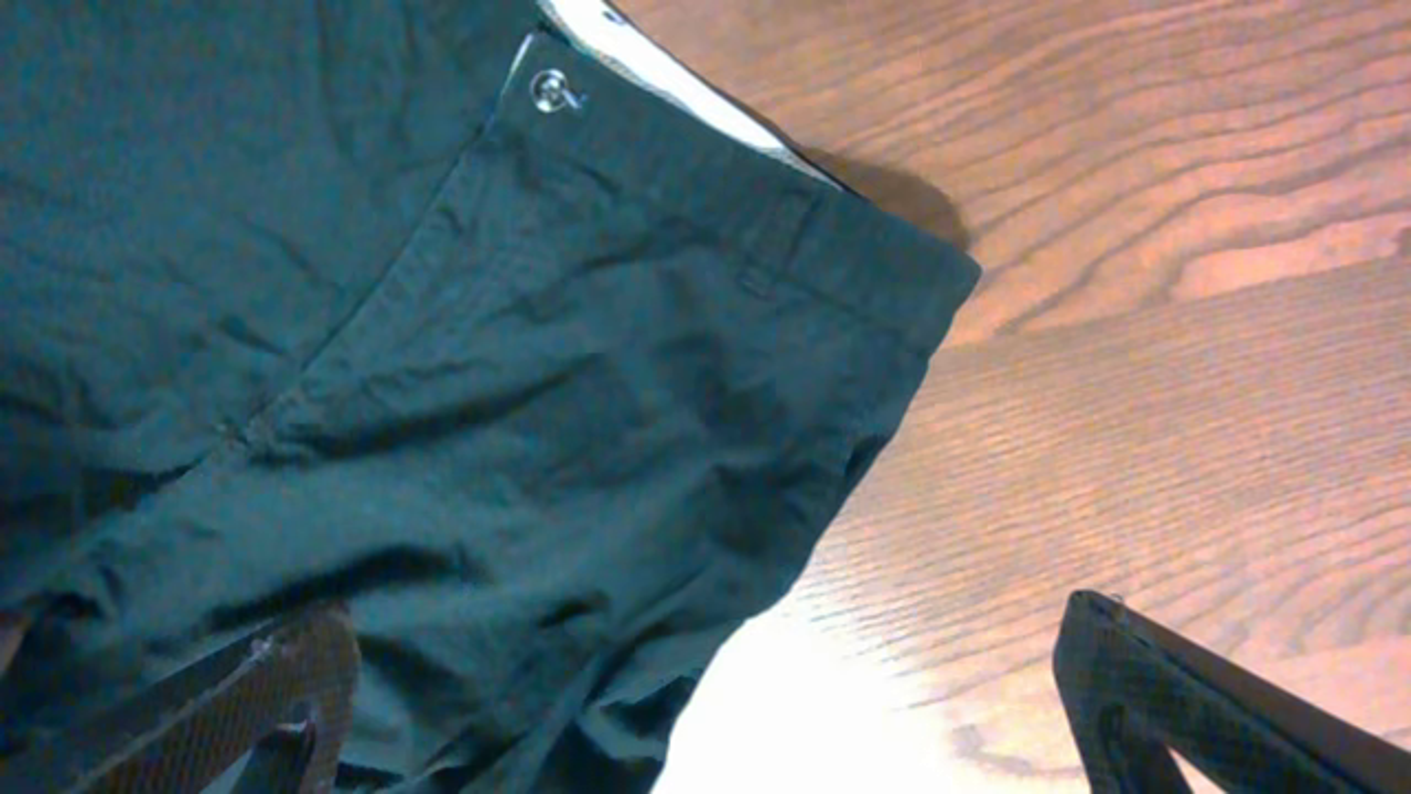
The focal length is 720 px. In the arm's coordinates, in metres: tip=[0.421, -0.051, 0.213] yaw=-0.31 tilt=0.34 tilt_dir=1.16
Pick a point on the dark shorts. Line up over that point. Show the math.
Dark shorts: at (464, 353)
Spot straight below the gripper: (684, 429)
Offset right in the image ≈ -0.096 m
Offset up in the image ≈ 0.033 m
Image right, in the arm's axes = (cos(yaw), sin(yaw)) = (cos(-0.31), sin(-0.31)) = (0.952, -0.305)
Image up, in the arm's axes = (-sin(yaw), cos(yaw)) = (0.305, 0.952)
Move = offset right × image right + offset up × image up = -0.096 × (0.952, -0.305) + 0.033 × (0.305, 0.952) = (-0.081, 0.061) m
New position = tip + move = (0.421, -0.051) + (-0.081, 0.061) = (0.340, 0.010) m
Length of the move = √((-0.081)² + 0.061²) = 0.101 m
Lined up to begin with (within 0.02 m)? 0.101 ≥ 0.02, so no
